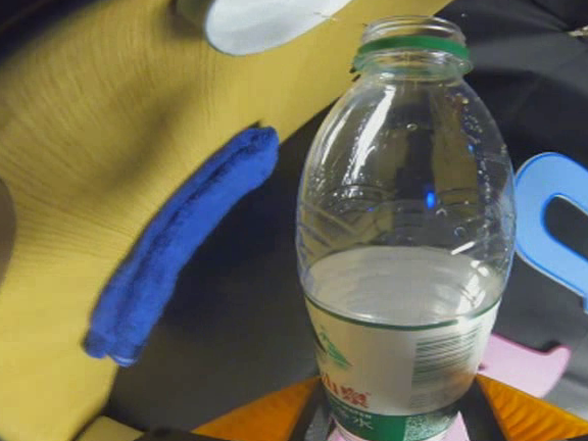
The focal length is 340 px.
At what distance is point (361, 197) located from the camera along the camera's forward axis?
0.085m

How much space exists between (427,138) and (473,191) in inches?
0.78

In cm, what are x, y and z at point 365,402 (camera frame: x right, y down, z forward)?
(2.2, 7.1, 9.9)

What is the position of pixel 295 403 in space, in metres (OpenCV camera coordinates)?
(-0.003, 0.079, 0.113)

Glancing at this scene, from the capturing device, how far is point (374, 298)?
8.4 cm

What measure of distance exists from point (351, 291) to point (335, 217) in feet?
0.075

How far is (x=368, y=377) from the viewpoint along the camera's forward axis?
0.093 metres

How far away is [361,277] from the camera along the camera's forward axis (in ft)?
0.282

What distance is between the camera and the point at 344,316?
0.090 m

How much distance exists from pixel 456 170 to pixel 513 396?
3.92 inches

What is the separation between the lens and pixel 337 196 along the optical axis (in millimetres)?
89

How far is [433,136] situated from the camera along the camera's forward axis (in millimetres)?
80

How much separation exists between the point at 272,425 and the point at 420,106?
0.404 feet

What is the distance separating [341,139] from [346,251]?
0.035 m

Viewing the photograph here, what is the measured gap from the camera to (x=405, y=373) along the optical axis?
0.087 meters

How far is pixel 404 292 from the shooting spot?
0.081 meters

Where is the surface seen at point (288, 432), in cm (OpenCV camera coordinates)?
(-0.7, 7.7, 9.1)
